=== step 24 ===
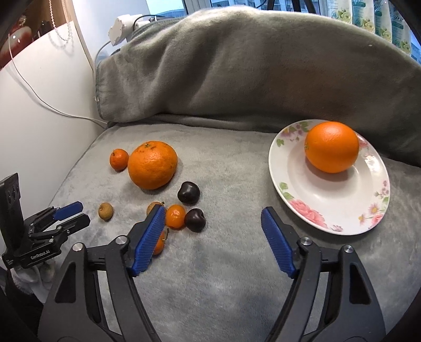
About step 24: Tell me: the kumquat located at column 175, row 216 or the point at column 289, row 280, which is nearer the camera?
The point at column 289, row 280 is closest.
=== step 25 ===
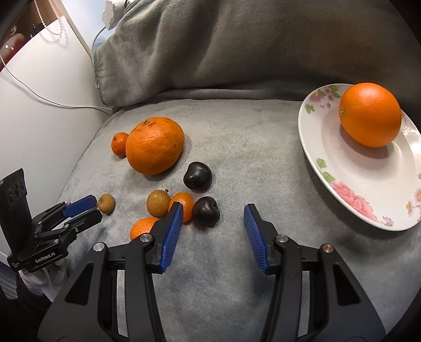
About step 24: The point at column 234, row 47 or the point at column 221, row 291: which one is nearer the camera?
The point at column 221, row 291 is closest.
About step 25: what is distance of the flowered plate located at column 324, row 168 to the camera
Close to 10.2 cm.
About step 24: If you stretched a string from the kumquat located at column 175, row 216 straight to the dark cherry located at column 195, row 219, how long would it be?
The distance is about 2.4 cm.
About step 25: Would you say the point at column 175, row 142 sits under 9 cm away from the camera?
No
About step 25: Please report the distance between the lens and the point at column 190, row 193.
The camera is 16.1 cm from the point at column 190, row 193.
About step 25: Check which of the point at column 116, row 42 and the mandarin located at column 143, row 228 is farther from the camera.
The farther one is the point at column 116, row 42.
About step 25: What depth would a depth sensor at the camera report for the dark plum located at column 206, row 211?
12.7 cm or so.
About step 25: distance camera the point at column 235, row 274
Around 10.4 cm.
